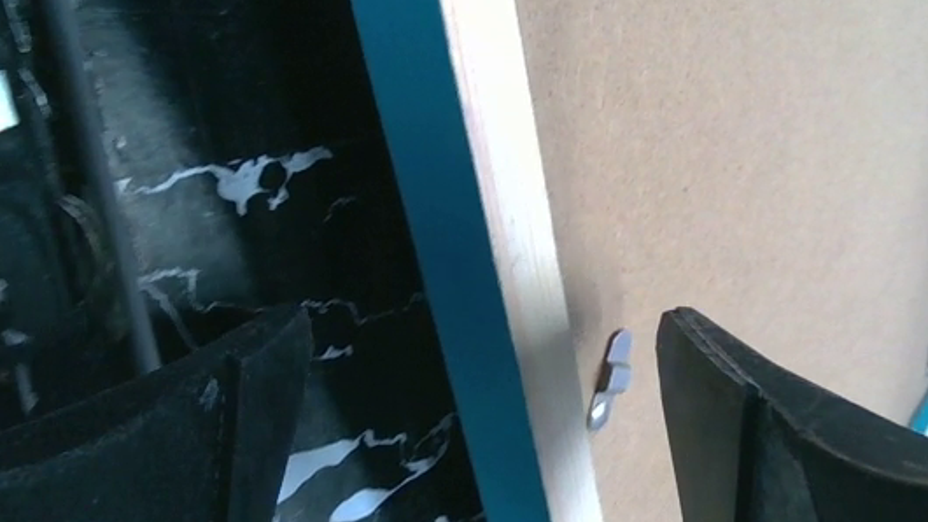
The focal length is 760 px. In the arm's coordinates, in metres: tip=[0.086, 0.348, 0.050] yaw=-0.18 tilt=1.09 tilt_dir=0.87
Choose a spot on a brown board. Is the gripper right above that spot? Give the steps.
Brown board: at (776, 119)
Where the gripper would land: (479, 321)
Error right in the picture ~ 0.101 m
Error up in the picture ~ 0.049 m
Picture right, in the arm's axes = (cos(yaw), sin(yaw)) = (cos(-0.18), sin(-0.18)) = (0.984, -0.179)
Picture up, in the arm's axes = (-sin(yaw), cos(yaw)) = (0.179, 0.984)
Move = error right * picture right + error up * picture up = 0.101 * (0.984, -0.179) + 0.049 * (0.179, 0.984) = (0.108, 0.030) m
New position = tip + move = (0.086, 0.348) + (0.108, 0.030) = (0.194, 0.378) m
Length of the move = sqrt(0.108**2 + 0.030**2) = 0.112 m
Lined up (within 0.02 m)? 0.112 >= 0.02, so no
